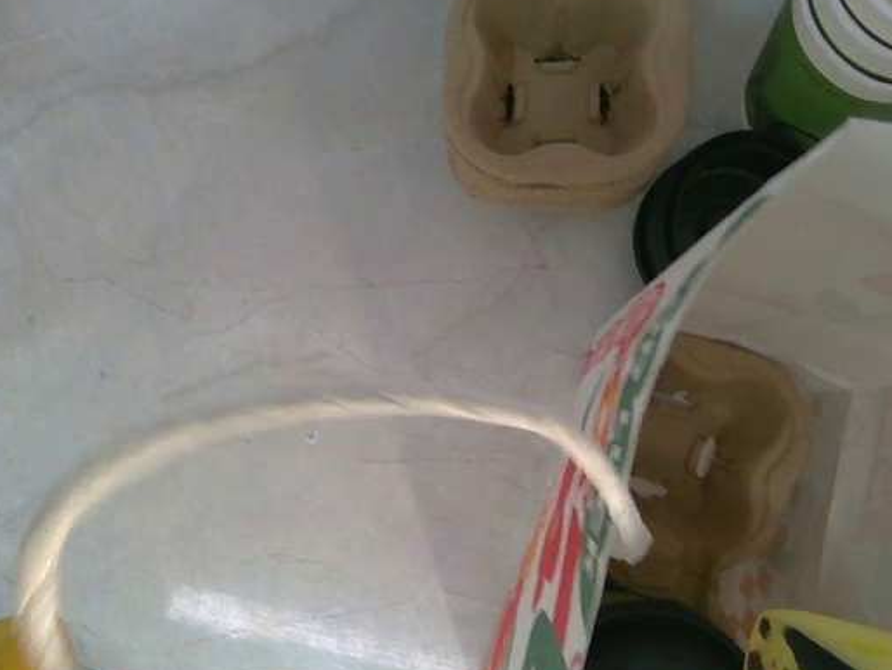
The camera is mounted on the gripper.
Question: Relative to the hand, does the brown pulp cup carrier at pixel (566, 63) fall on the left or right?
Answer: right

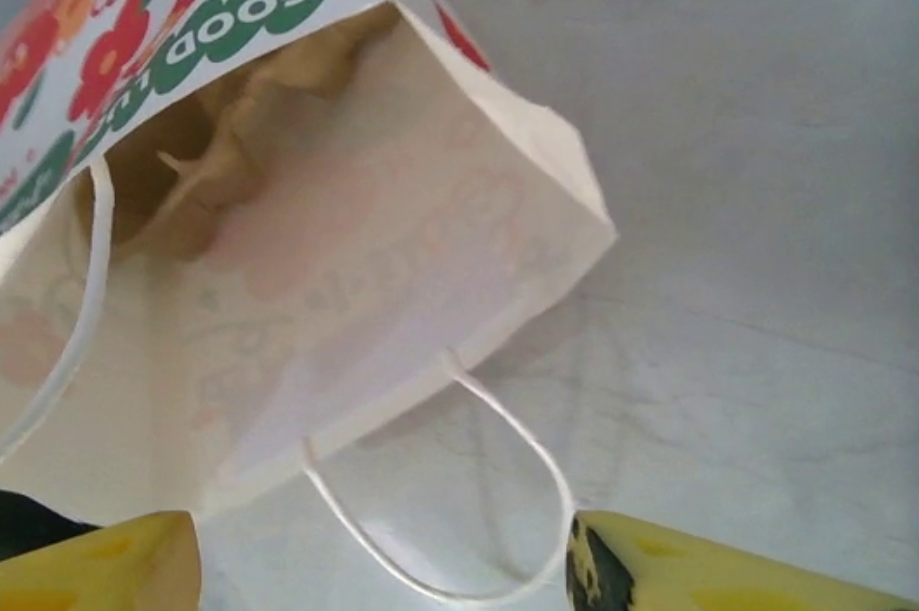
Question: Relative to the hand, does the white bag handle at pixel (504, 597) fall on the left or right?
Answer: right

